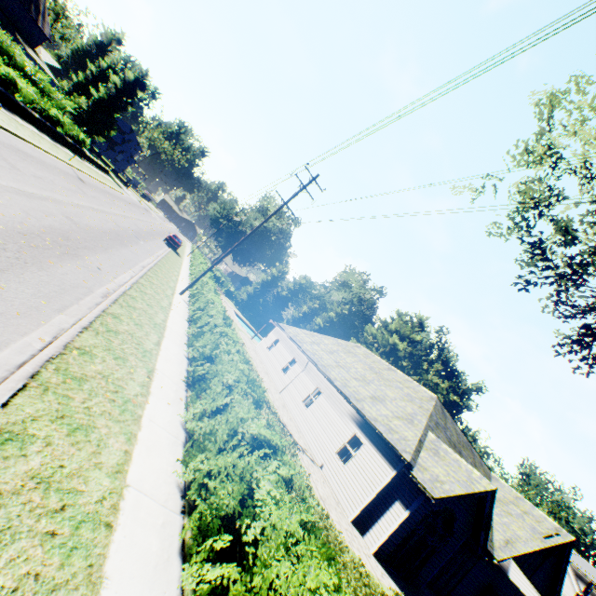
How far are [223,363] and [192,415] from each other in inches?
58.7

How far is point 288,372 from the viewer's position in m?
23.6

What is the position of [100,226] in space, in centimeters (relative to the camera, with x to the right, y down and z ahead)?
(-1019, -367, 1535)

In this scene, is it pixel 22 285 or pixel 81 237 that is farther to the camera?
pixel 81 237

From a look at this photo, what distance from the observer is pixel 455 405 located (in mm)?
74000

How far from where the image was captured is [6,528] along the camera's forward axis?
283 centimetres

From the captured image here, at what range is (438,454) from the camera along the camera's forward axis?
1388 cm

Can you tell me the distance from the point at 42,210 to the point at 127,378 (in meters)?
7.89

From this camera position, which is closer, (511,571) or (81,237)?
(81,237)

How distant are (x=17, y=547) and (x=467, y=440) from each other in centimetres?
2515

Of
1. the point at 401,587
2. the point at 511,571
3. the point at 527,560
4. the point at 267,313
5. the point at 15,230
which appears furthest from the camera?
the point at 267,313

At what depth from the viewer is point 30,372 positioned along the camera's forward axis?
444 cm

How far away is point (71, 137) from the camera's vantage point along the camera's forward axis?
2791cm

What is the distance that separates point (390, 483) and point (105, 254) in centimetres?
1549

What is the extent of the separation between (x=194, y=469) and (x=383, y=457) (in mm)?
10499

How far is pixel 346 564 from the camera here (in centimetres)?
869

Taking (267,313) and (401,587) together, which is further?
(267,313)

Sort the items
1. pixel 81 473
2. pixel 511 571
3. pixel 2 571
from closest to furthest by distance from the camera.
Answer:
pixel 2 571 → pixel 81 473 → pixel 511 571

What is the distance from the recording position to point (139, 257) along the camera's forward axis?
17625 millimetres

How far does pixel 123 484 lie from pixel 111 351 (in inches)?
133

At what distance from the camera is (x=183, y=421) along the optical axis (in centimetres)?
712

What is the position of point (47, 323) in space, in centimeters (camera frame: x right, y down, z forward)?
(-493, 51, 588)

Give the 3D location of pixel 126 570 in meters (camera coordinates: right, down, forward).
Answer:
(-1.98, 3.15, 3.44)
